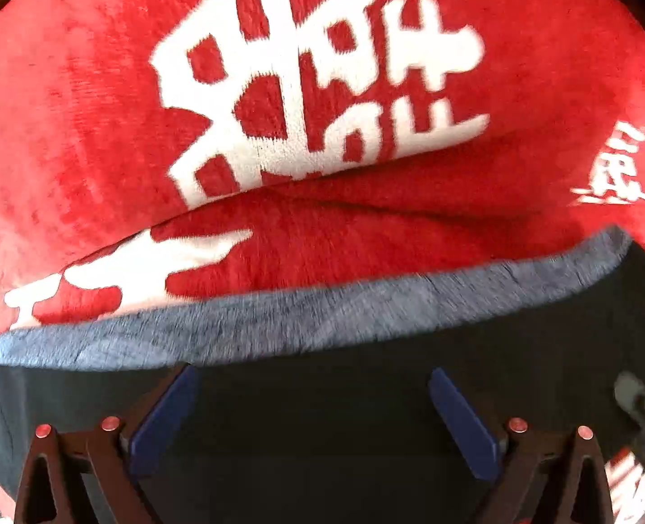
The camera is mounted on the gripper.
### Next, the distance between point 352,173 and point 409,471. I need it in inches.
Close to 6in.

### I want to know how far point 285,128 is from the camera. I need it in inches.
5in from the camera.

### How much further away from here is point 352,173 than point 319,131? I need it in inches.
1in farther.

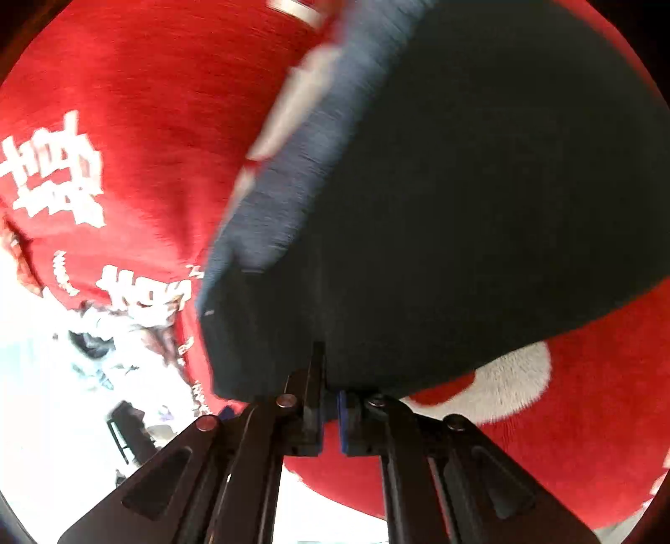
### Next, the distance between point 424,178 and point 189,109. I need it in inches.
Close to 8in.

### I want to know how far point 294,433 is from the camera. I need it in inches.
3in from the camera.

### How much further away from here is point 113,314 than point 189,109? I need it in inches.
19in farther.

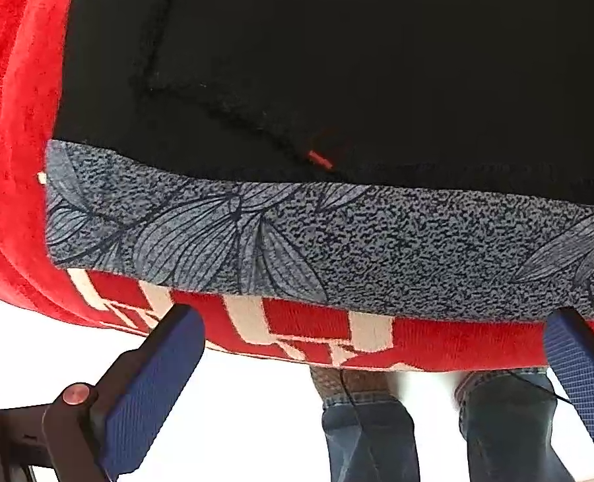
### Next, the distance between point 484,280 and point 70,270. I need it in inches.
Close to 7in.

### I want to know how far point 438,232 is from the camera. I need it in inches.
5in from the camera.

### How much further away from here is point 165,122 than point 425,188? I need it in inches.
1in farther.

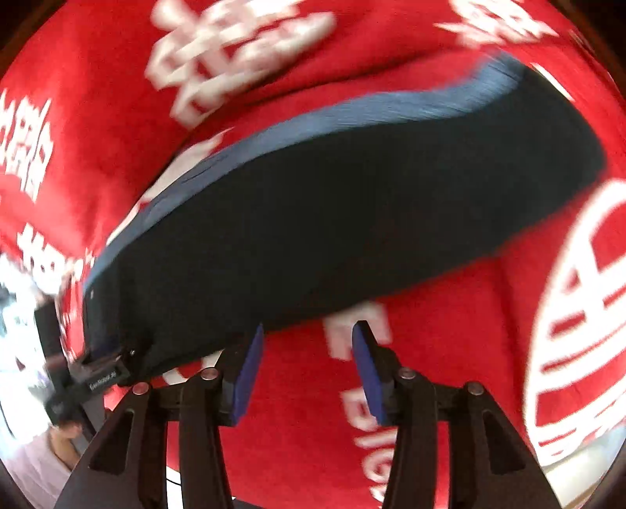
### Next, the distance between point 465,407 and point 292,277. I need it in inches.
Close to 5in.

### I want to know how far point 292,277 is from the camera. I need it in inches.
7in from the camera.

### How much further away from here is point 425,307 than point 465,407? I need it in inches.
3in farther.

